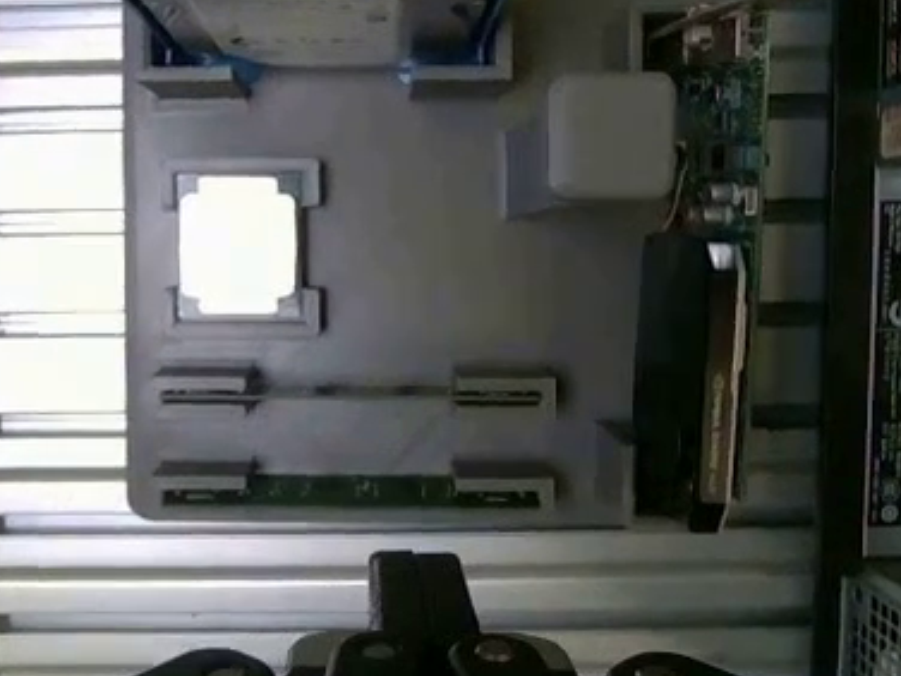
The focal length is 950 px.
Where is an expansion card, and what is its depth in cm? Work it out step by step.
Pixel: (705, 312)
Endpoints: (691, 525), (707, 41)
Size in pixels = √((707 − 691)² + (525 − 41)²) = 484 px
True size ≈ 14.9 cm
Distance = focal length × true size ÷ size in pixels = 950 × 14.9 ÷ 484 = 29.2 cm
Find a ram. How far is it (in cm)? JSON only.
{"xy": [351, 483], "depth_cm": 35.4}
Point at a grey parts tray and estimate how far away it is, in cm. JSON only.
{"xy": [418, 169], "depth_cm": 35.3}
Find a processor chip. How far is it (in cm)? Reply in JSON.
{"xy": [238, 245], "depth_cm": 34.3}
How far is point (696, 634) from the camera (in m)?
0.367
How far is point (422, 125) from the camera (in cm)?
35.2
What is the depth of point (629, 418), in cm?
35.3
